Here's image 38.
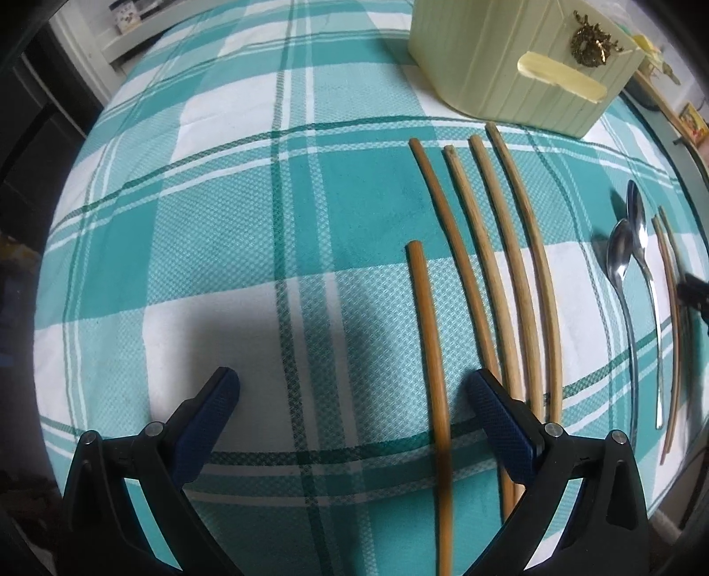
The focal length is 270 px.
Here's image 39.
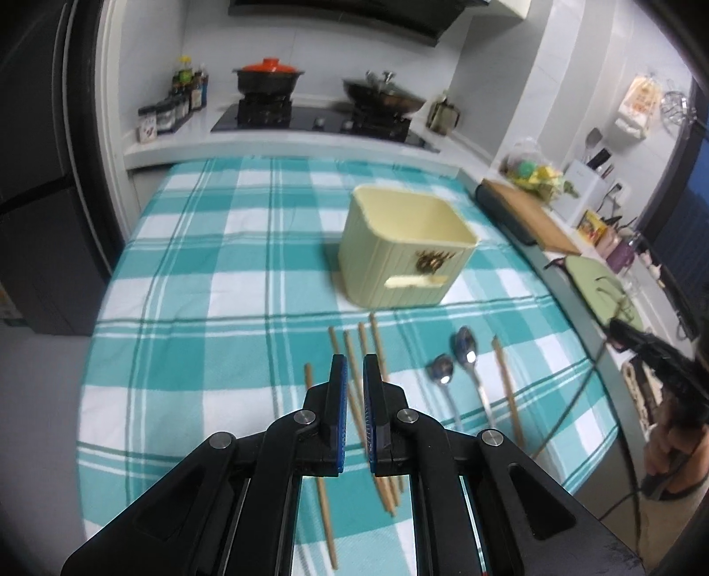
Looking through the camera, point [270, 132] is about 651 millimeters away.
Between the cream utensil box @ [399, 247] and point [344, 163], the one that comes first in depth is the cream utensil box @ [399, 247].
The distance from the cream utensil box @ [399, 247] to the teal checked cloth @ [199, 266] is 289 millimeters.
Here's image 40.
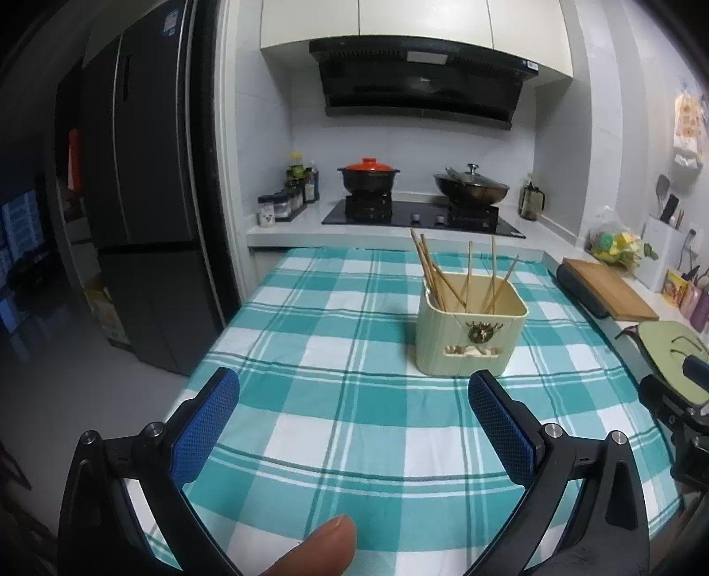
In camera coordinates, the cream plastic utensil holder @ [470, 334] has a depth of 358 millimeters.
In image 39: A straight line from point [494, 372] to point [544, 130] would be 1064 millimeters long.
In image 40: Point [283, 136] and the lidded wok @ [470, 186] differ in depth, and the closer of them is the lidded wok @ [470, 186].
